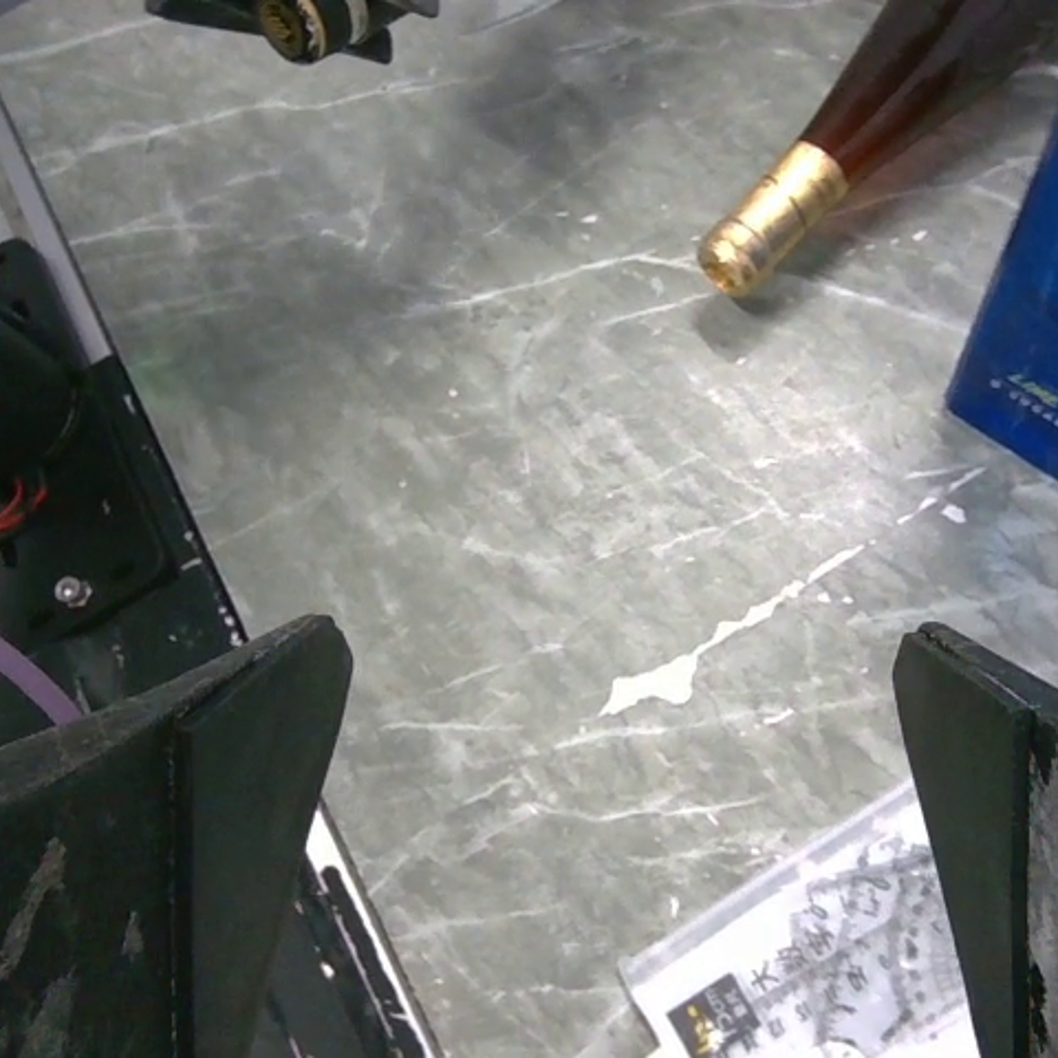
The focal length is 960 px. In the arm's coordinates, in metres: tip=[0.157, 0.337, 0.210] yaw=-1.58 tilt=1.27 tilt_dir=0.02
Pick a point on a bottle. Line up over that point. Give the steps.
Bottle: pixel (940, 49)
Going straight down, the gripper lands at: (690, 801)
Gap right in the image ~ 0.105 m
Gap up in the image ~ 0.284 m
Image right, in the arm's axes = (cos(yaw), sin(yaw)) = (cos(-1.58), sin(-1.58)) = (-0.009, -1.000)
Image up, in the arm's axes = (-sin(yaw), cos(yaw)) = (1.000, -0.009)
Move = gap right * image right + gap up * image up = 0.105 * (-0.009, -1.000) + 0.284 * (1.000, -0.009) = (0.283, -0.108) m
New position = tip + move = (0.157, 0.337) + (0.283, -0.108) = (0.440, 0.229) m
Distance to move = sqrt(0.283**2 + (-0.108)**2) = 0.303 m
Lined up before the move (within 0.02 m)? 0.303 >= 0.02, so no
